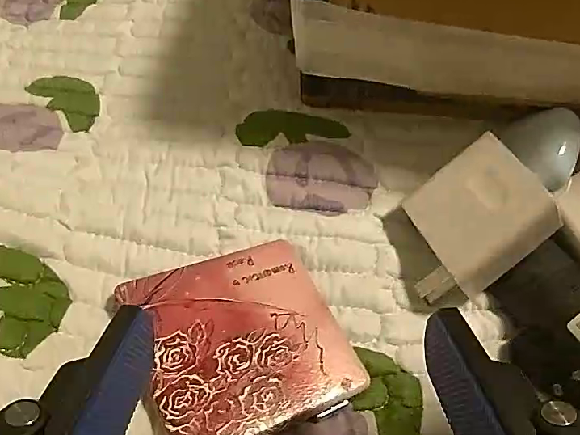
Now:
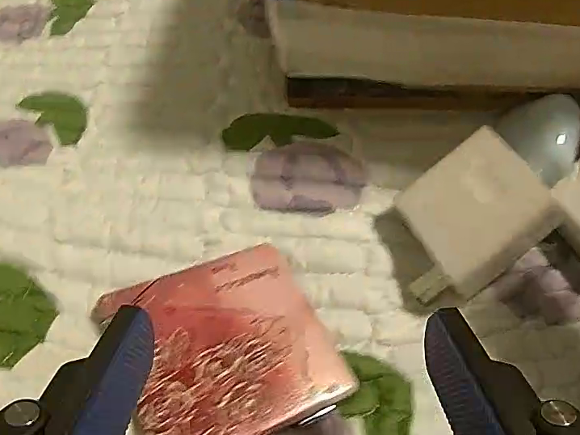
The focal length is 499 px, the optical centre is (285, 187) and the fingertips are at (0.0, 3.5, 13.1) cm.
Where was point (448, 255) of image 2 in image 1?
[452, 257]
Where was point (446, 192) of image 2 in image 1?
[452, 196]
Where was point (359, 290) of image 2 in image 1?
[370, 289]
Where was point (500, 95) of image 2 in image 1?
[506, 105]
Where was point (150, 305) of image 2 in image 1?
[167, 297]
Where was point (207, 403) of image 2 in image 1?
[226, 396]
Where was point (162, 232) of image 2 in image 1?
[177, 224]
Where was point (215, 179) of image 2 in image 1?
[229, 174]
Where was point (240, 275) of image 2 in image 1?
[256, 270]
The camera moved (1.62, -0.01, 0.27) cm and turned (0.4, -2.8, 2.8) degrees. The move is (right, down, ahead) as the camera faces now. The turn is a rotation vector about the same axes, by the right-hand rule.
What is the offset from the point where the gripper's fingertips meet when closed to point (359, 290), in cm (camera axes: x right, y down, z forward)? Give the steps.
Same point in image 1: (370, 289)
Lens distortion: small
With the camera's turn undone = (370, 289) rotated by (-0.4, 2.8, -2.8) degrees = (401, 289)
Shift in x = 401 - 359 = 42 px
Pixels from centre = 401 - 285 = 116 px
Depth = (focal length * move right - pixels from centre * move ahead) / shift = (499 * 1.62 - 116 * 0.27) / 42 = (808.38 - 31.32) / 42 = 777.06 / 42 = 18.5 cm
Right of the camera = (x - centre x) * depth / focal length = (359 - 285) * 18.5 / 499 = 2.7 cm
Down from the camera = (y - centre y) * depth / focal length = (290 - 187) * 18.5 / 499 = 3.8 cm
From the fingertips = (right, down, depth) - fingertips = (2.7, 3.8, 18.5) - (0.0, 3.5, 13.1) = (2.7, 0.3, 5.4) cm
Between the fingers? no
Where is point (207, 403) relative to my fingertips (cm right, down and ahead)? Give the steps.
Same point in image 1: (226, 396)
Lens distortion: large, but it has little effect on this depth
With the camera's turn undone = (226, 396) rotated by (-0.4, 2.8, -2.8) degrees = (261, 401)
Shift in x = 261 - 207 = 54 px
Pixels from centre = 261 - 285 = -24 px
Depth = (focal length * move right - pixels from centre * move ahead) / shift = (499 * 1.62 - (-24) * 0.27) / 54 = (808.38 - (-6.48)) / 54 = 814.86 / 54 = 15.1 cm
Right of the camera: about -2.6 cm
Down from the camera: about 7.0 cm
From the fingertips = (right, down, depth) - fingertips = (-2.6, 7.0, 15.1) - (0.0, 3.5, 13.1) = (-2.6, 3.5, 2.0) cm
Between the fingers? no
